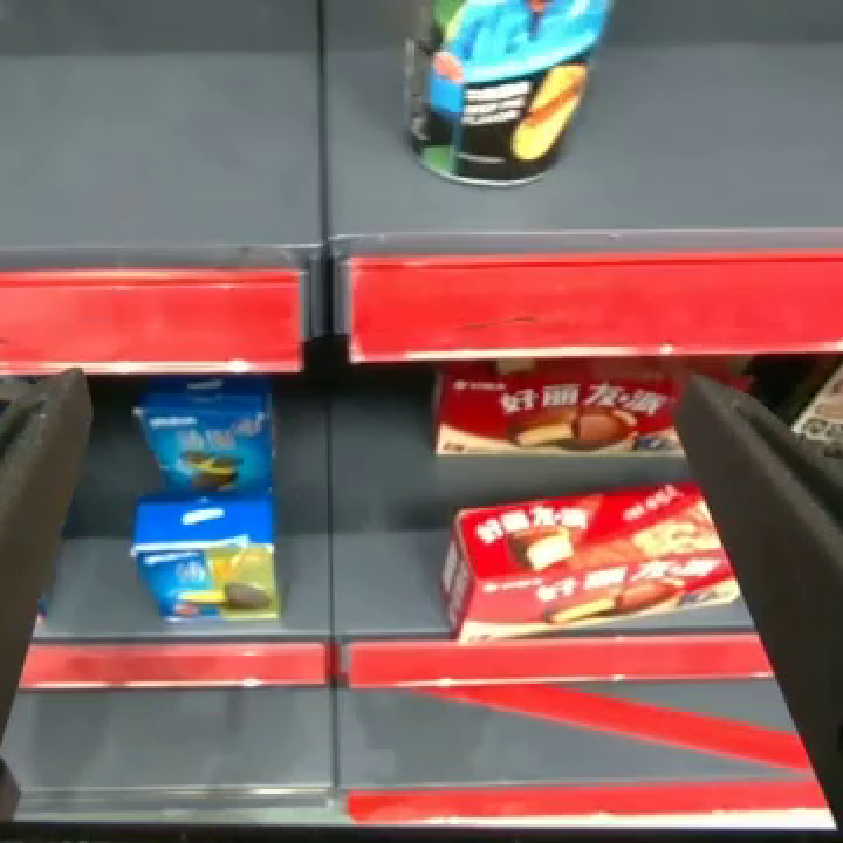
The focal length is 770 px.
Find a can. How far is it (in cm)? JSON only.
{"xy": [502, 50], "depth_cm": 28.6}
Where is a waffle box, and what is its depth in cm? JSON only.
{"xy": [563, 563], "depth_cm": 52.4}
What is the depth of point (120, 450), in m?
0.670
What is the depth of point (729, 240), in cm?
31.0
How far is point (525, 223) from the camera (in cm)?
31.5
